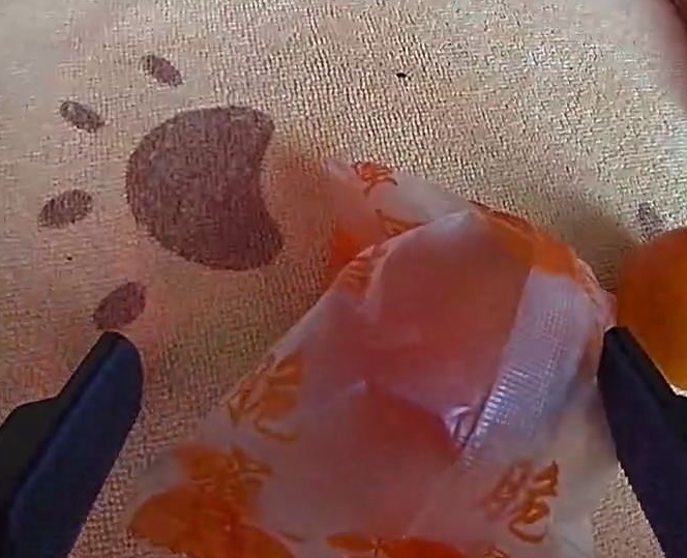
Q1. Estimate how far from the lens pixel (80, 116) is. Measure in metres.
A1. 0.145 m

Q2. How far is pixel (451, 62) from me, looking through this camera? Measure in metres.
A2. 0.173 m

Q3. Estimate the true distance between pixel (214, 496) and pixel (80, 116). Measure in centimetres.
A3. 10.0 cm

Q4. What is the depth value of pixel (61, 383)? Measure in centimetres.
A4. 12.4 cm

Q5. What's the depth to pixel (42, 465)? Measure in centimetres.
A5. 8.0 cm

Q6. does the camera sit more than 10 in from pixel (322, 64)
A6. no

